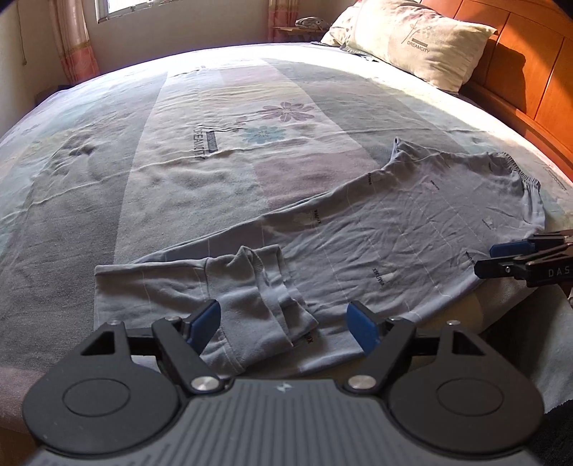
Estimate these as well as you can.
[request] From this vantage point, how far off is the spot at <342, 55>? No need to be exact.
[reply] 100 cm
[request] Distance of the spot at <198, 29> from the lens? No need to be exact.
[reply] 172 cm
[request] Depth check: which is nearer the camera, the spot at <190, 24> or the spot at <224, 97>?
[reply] The spot at <224, 97>
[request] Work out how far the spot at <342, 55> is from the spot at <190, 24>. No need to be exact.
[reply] 166 cm
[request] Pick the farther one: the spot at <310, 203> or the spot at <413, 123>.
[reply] The spot at <413, 123>
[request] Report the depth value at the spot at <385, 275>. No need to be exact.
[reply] 23 cm
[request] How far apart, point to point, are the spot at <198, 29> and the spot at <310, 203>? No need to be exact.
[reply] 247 cm
